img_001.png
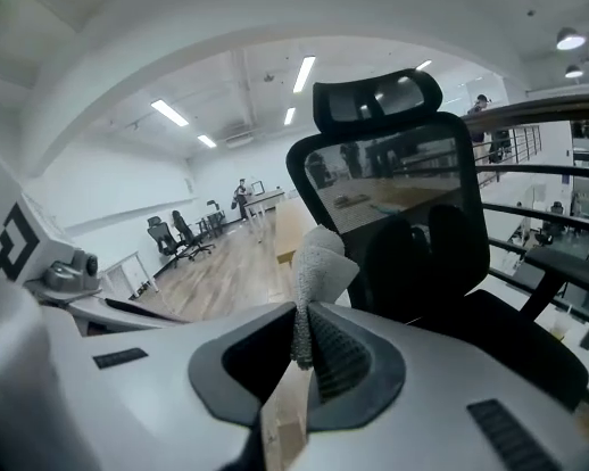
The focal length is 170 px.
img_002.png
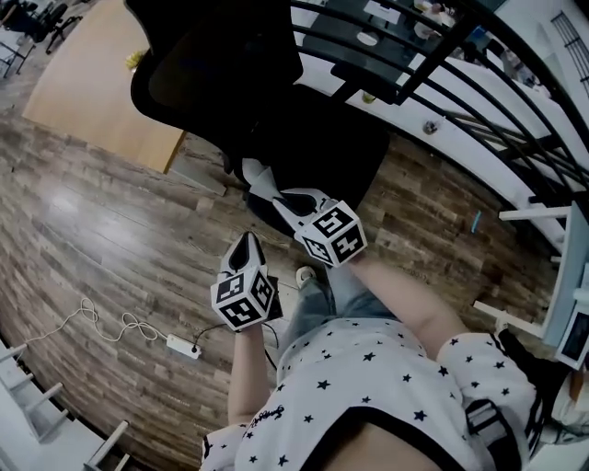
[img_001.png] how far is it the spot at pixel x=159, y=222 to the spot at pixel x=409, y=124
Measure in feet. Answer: Approximately 13.9 feet
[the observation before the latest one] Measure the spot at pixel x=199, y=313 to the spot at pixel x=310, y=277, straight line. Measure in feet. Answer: Approximately 6.4 feet
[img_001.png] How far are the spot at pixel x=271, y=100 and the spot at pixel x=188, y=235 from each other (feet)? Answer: Approximately 11.7 feet
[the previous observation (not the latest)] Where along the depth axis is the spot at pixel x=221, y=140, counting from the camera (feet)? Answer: Approximately 15.0 feet
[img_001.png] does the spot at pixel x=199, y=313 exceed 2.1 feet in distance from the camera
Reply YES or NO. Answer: YES
